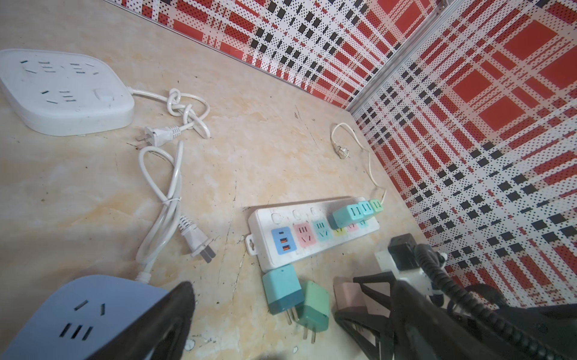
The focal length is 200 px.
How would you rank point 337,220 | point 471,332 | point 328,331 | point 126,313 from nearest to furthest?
point 126,313 < point 471,332 < point 328,331 < point 337,220

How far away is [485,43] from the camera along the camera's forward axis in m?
0.616

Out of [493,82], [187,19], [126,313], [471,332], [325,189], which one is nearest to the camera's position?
[126,313]

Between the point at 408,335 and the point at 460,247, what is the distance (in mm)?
757

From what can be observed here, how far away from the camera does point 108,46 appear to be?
0.326 m

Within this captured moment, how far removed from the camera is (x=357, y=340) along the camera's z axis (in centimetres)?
27.4

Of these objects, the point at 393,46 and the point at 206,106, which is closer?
the point at 206,106

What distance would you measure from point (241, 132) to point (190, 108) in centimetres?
10.8

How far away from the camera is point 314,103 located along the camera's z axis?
0.707 meters

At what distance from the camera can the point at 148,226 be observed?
22.6 cm

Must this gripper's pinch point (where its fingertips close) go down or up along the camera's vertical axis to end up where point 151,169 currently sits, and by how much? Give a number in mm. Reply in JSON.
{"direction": "up", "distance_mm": 60}

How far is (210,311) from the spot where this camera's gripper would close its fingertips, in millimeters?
172

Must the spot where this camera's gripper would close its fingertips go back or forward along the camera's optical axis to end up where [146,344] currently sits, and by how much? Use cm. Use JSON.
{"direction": "back", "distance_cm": 2.8}

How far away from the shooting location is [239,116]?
0.425 meters

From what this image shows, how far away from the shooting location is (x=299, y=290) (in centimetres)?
26.1

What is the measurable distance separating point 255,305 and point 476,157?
74.7 cm

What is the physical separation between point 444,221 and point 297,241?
2.065 ft

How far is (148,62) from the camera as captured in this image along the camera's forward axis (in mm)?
358

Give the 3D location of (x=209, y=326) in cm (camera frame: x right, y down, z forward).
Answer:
(-8.5, 14.4, 20.9)

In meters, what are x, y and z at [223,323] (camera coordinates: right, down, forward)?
(-0.074, 0.147, 0.218)

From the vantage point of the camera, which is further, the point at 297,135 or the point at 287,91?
the point at 287,91

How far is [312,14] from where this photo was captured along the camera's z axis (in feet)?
1.917

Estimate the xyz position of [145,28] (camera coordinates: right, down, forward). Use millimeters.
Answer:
(-291, -279, 404)

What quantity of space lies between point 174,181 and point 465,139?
0.809m

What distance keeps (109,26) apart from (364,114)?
851mm

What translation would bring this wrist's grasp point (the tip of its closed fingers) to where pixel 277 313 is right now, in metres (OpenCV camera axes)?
(-0.016, 0.100, 0.145)
